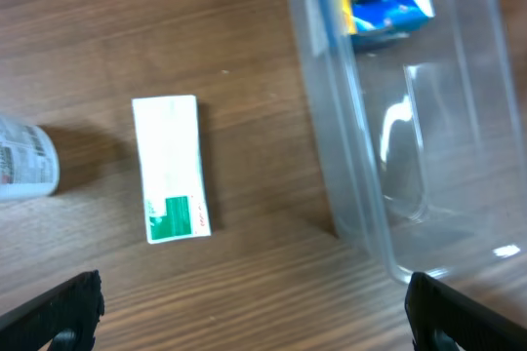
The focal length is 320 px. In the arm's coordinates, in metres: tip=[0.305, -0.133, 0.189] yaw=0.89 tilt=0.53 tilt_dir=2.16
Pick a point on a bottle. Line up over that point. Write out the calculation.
Bottle: pixel (0, 157)
Going straight down, the gripper lands at: (218, 222)
Gap right in the image ≈ -0.136 m
Gap up in the image ≈ 0.047 m
Image right, in the arm's axes = (cos(yaw), sin(yaw)) = (cos(0.89), sin(0.89)) = (0.629, 0.777)
Image up, in the arm's axes = (-sin(yaw), cos(yaw)) = (-0.777, 0.629)
Move = gap right × image right + gap up × image up = -0.136 × (0.629, 0.777) + 0.047 × (-0.777, 0.629) = (-0.122, -0.076) m
New position = tip + move = (0.305, -0.133) + (-0.122, -0.076) = (0.183, -0.209) m
Distance to move = √((-0.122)² + (-0.076)²) = 0.144 m
Already lined up (within 0.02 m)? 0.144 ≥ 0.02, so no
